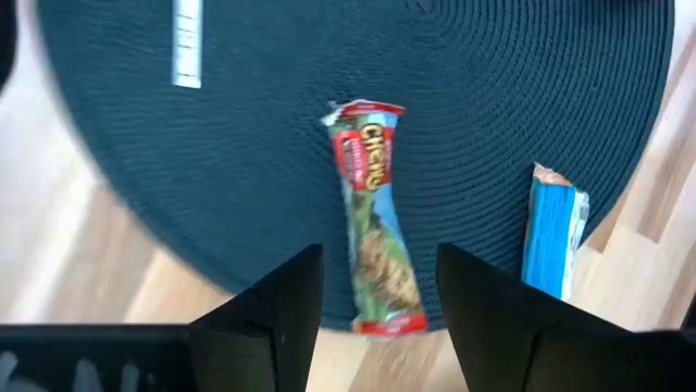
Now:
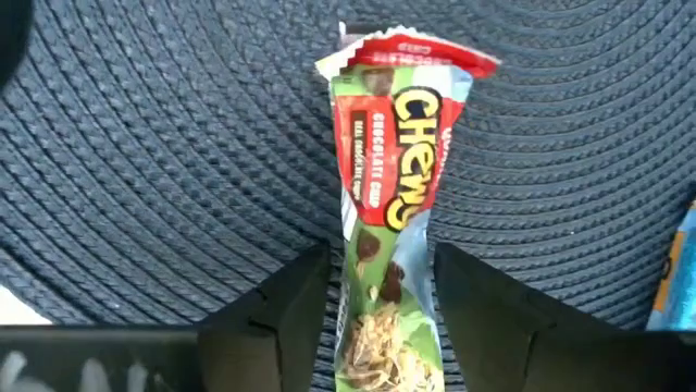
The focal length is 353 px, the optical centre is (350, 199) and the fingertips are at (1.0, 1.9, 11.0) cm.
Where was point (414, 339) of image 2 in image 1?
[392, 251]
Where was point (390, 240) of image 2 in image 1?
[370, 196]
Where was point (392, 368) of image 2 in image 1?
[383, 268]
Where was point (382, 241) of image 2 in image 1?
[366, 197]
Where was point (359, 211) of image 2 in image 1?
[352, 185]
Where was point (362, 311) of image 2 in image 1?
[361, 237]
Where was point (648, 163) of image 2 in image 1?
[503, 156]
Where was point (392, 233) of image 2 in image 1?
[370, 193]
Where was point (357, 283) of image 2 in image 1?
[356, 221]
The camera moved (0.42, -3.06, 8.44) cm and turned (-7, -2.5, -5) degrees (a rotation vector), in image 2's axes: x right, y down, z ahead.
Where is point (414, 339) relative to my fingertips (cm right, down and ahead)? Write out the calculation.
In image 1: (392, 251)
Lens distortion: small
With the camera's turn undone = (392, 251) rotated by (7, 2.5, 5) degrees = (404, 212)
Parallax in y = 212 - 339 = -127 px
Pixels from centre = 212 - 199 = 13 px
Depth = (focal length · move down - pixels from centre · move ahead) / parallax = (353 · (-3.06) - 13 · 8.44) / (-127) = (-1080.18 - 109.72) / (-127) = -1189.9 / (-127) = 9.4 cm
Right of the camera = (x - centre x) · depth / focal length = (414 - 350) · 9.4 / 353 = 1.7 cm
Down from the camera = (y - centre y) · depth / focal length = (339 - 199) · 9.4 / 353 = 3.7 cm
Offset = (right, down, depth) - fingertips = (1.7, 3.7, 9.4) - (1.0, 1.9, 11.0) = (0.7, 1.8, -1.6) cm
Between the fingers? maybe
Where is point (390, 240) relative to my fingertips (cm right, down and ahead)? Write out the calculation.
In image 1: (370, 196)
Lens distortion: small
With the camera's turn undone = (370, 196) rotated by (7, 2.5, 5) degrees = (388, 155)
Parallax in y = 155 - 240 = -85 px
Pixels from centre = 155 - 199 = -44 px
Depth = (focal length · move down - pixels from centre · move ahead) / parallax = (353 · (-3.06) - (-44) · 8.44) / (-85) = (-1080.18 - (-371.36)) / (-85) = -708.82 / (-85) = 8.3 cm
Right of the camera = (x - centre x) · depth / focal length = (390 - 350) · 8.3 / 353 = 0.9 cm
Down from the camera = (y - centre y) · depth / focal length = (240 - 199) · 8.3 / 353 = 1.0 cm
Offset = (right, down, depth) - fingertips = (0.9, 1.0, 8.3) - (1.0, 1.9, 11.0) = (-0.1, -0.9, -2.7) cm
Between the fingers? maybe
